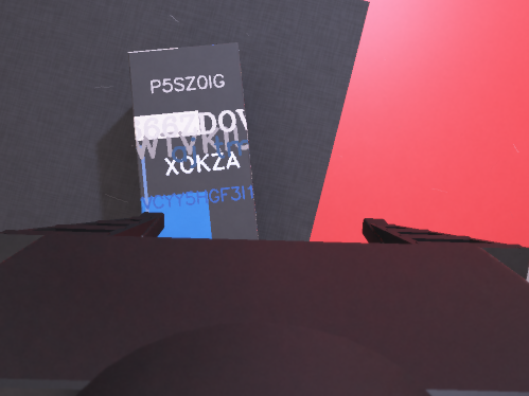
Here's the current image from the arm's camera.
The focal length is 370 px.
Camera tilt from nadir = 2°
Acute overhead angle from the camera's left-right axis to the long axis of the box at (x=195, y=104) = 84°
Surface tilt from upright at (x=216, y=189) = 90°
